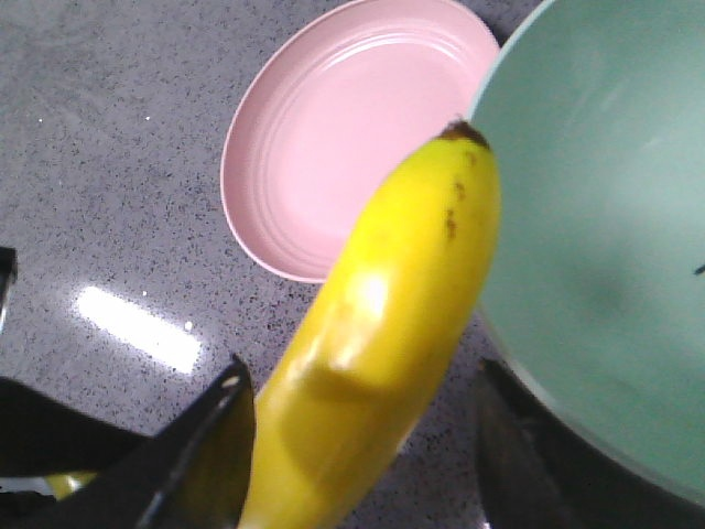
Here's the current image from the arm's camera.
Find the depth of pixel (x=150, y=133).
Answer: 0.471 meters.
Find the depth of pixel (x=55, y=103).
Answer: 0.574 meters.
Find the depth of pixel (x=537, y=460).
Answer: 0.076 meters.
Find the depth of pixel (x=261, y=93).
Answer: 0.392 meters.
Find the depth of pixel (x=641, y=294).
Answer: 0.232 meters.
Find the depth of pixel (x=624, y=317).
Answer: 0.227 meters.
